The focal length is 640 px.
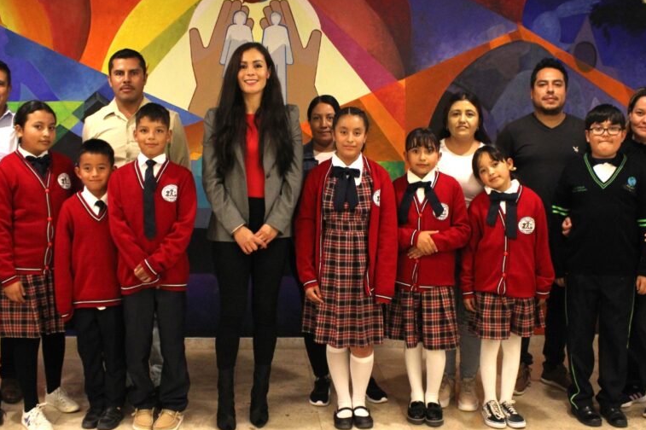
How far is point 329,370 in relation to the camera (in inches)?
120

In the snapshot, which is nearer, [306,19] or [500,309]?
[500,309]

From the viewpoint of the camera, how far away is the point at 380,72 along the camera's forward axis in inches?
158

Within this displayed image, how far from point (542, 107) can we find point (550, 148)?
21 centimetres

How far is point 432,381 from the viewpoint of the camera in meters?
3.02

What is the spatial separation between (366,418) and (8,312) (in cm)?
167

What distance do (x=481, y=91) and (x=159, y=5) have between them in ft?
6.86

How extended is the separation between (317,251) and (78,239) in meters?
1.05

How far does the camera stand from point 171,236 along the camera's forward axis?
2725mm

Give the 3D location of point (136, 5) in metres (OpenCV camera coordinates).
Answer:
(-1.15, -1.29, 3.88)

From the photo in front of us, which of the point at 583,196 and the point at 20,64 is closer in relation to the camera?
the point at 583,196

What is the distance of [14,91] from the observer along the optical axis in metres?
3.87

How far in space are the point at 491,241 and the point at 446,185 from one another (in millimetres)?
317

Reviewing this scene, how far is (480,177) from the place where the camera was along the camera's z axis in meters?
2.96

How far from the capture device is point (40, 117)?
2778 millimetres

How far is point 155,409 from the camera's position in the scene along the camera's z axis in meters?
2.95

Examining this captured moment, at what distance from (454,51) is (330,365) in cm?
220

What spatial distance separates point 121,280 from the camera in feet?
8.99

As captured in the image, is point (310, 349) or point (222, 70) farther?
point (222, 70)

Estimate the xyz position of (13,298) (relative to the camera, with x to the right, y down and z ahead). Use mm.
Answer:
(-1352, 363, 2747)

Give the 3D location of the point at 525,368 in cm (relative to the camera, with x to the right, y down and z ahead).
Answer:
(108, 82, 348)
